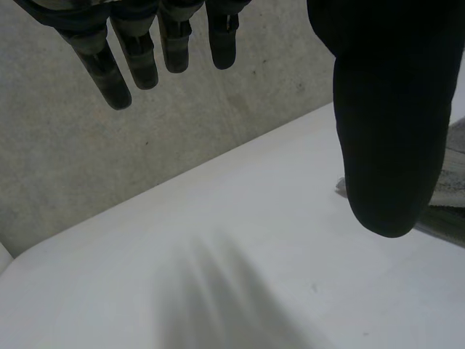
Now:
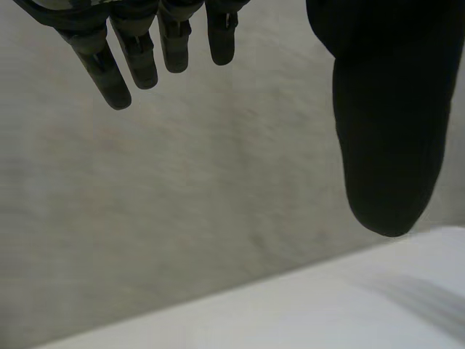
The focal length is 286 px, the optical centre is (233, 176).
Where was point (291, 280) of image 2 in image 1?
[277, 132]
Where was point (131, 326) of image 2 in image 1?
[131, 201]
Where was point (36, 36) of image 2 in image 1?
out of view
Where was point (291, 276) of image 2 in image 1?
[277, 130]
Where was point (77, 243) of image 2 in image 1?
[51, 133]
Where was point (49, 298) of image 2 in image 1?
[42, 193]
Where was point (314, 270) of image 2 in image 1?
[298, 121]
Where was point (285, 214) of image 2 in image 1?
[260, 69]
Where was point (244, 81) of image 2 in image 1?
out of view
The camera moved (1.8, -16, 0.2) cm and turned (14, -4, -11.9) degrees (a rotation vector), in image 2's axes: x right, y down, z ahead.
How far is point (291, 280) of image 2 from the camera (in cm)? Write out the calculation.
Same point in image 1: (277, 132)
Lens distortion: small
Corrected for the turn = (277, 132) rotated by (-14, 4, 11.9) degrees = (298, 214)
Parallax in y = 214 - 280 = -66 px
Pixels from centre = 214 - 176 = 38 px
Depth = (focal length × move down - pixels from centre × move ahead) / parallax = (286 × (-16) - 38 × 0.2) / (-66) = (-4576 - 7.6) / (-66) = -4583.6 / (-66) = 69.4 cm
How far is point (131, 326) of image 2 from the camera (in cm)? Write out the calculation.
Same point in image 1: (131, 201)
Lens distortion: small
Corrected for the turn = (131, 201) rotated by (-14, 4, 11.9) degrees = (139, 252)
Parallax in y = 252 - 326 = -74 px
Pixels from centre = 252 - 176 = 76 px
Depth = (focal length × move down - pixels from centre × move ahead) / parallax = (286 × (-16) - 76 × 0.2) / (-74) = (-4576 - 15.2) / (-74) = -4591.2 / (-74) = 62.0 cm
